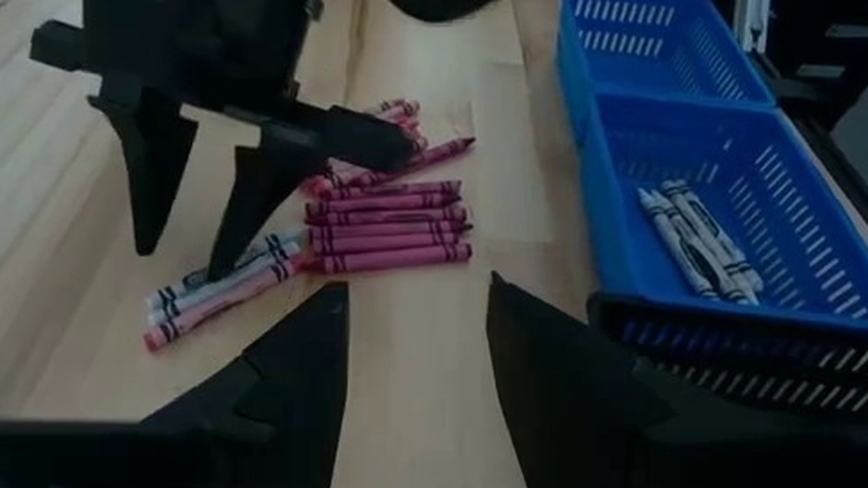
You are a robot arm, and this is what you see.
Is the gripper pointing at the magenta crayon at (421, 187) tightly enough, meaning within 0.023 meters? Answer yes or no.
Answer:
No
Test item: indicate whether the pink crayon at (175, 328) is located left or right of the gripper. Reply in plain English.
Answer:
The answer is left.
The pink-red crayon at (441, 253): how far in front of the fingers, along the direction the hand points? Roughly is fine. Reply in plain English.
Answer:
Close to 0.19 meters.
lateral delta fingertips to the pink-red crayon at (441, 253)
Roughly is fine. Reply in plain English.
Answer:
0.03 meters right, more or less.
